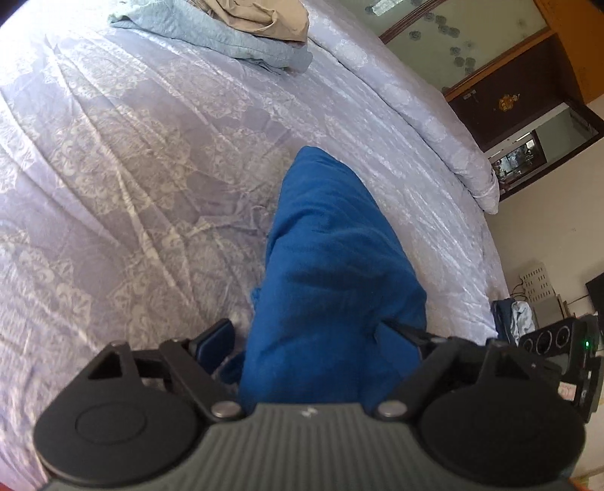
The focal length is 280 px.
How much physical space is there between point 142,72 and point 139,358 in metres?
0.236

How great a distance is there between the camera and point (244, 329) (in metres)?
0.151

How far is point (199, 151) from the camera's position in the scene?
18.6 centimetres

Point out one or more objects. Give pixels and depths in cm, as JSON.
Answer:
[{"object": "lilac patterned bedspread", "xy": [132, 170], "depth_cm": 14.1}, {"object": "wardrobe", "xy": [502, 94], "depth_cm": 163.5}]

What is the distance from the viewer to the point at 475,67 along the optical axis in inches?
57.03

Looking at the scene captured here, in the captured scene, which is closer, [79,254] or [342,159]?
[79,254]

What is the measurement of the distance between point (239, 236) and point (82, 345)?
117 mm

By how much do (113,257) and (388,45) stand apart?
207.6 cm

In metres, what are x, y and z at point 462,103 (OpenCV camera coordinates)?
(1.240, -1.268, 1.767)

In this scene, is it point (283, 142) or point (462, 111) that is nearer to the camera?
point (283, 142)

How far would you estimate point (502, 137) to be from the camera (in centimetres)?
202.3

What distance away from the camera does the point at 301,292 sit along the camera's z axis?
0.420 feet

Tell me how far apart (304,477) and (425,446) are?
1.04 inches

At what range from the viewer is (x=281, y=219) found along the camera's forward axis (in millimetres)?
161

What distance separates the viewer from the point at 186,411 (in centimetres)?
5.6

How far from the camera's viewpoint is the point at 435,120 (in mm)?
772

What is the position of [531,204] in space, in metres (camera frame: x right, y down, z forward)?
(1.647, -0.417, 1.572)

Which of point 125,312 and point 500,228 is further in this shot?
point 500,228
